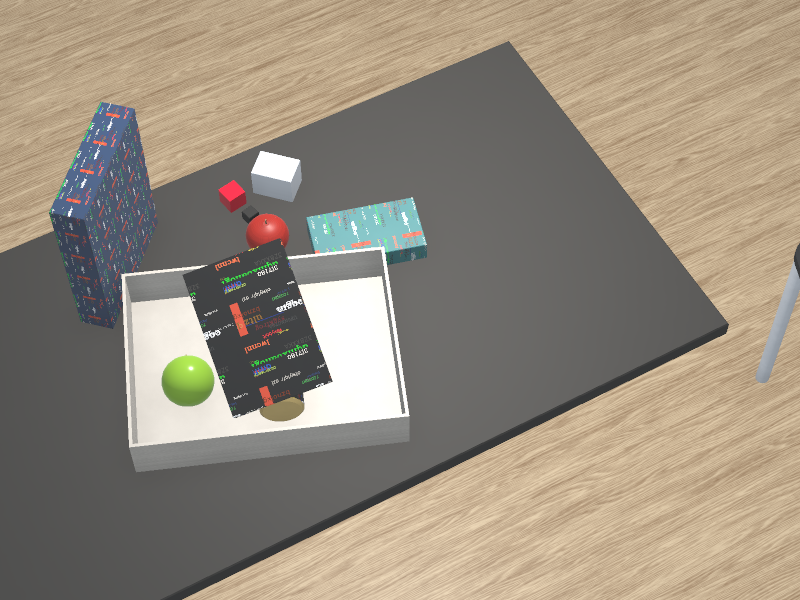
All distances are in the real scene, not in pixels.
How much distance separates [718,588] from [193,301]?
134.0 cm

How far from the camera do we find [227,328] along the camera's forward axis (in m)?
2.45

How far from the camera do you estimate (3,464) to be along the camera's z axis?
246.9 centimetres

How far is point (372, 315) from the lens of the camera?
2.61 meters

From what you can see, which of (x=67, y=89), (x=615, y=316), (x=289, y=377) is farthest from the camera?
(x=67, y=89)

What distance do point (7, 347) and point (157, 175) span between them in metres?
1.30

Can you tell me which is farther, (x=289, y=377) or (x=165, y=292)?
(x=165, y=292)

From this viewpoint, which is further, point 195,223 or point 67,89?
point 67,89

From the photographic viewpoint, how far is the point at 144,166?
257.9 cm

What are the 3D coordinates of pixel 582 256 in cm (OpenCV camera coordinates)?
(28.8, -6.9, 267.1)

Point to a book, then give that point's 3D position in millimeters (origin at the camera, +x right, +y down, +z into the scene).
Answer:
(257,328), at (-206, 41, 2447)

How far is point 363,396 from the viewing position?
8.292 ft

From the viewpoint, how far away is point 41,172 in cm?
383.2

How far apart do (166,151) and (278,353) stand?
1.53 metres

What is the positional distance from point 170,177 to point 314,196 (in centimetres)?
115.5

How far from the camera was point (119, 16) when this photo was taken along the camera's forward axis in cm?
409.6

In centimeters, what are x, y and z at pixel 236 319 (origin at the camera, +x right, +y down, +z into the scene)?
(-23.6, 2.8, 245.0)

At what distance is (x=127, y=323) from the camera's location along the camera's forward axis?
252.1 centimetres
